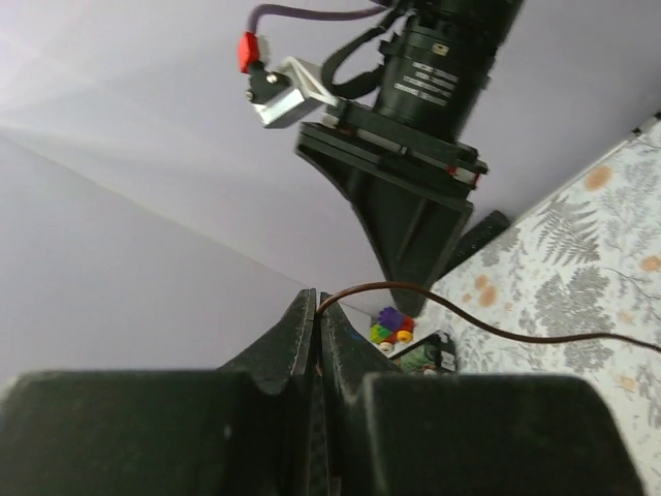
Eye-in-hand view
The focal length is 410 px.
camera-to-surface at x=660, y=346 distance - 41cm.
estimated depth of the surface at x=328, y=269 - 94cm.
d(the surface at x=252, y=328, the surface at x=660, y=346) - 67cm.
the surface at x=470, y=132 vs the surface at x=293, y=213 closest - The surface at x=470, y=132.
